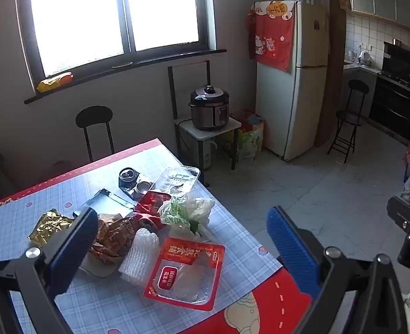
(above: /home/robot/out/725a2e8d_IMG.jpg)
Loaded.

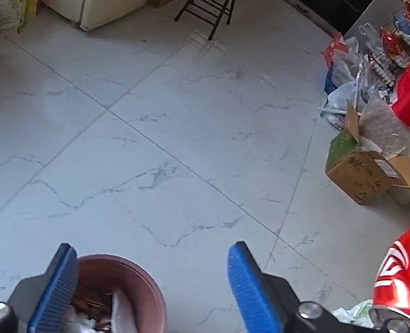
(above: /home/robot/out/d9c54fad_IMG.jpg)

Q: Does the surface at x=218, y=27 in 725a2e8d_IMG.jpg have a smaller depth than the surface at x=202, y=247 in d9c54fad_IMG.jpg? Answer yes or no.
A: no
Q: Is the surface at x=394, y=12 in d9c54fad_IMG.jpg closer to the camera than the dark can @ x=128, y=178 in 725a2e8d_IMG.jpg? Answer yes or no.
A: no
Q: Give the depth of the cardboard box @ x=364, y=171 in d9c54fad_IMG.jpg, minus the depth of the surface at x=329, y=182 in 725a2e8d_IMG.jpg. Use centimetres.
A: -24 centimeters
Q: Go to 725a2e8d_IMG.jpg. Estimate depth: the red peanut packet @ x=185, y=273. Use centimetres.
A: around 36 centimeters
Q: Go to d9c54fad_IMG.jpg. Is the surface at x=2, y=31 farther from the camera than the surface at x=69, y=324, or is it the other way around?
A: the surface at x=2, y=31
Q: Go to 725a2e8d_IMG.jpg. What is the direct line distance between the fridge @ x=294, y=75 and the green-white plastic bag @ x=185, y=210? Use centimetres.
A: around 142 centimeters
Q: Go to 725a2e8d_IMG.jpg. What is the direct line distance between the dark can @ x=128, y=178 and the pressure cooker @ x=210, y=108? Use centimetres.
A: around 88 centimeters
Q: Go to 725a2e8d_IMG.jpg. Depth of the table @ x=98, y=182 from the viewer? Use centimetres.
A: around 62 centimeters
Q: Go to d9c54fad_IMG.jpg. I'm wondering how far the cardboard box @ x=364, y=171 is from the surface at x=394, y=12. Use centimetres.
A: around 175 centimeters
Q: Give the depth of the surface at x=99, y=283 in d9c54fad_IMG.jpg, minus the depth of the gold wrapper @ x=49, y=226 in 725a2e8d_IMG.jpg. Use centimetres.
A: 25 centimeters
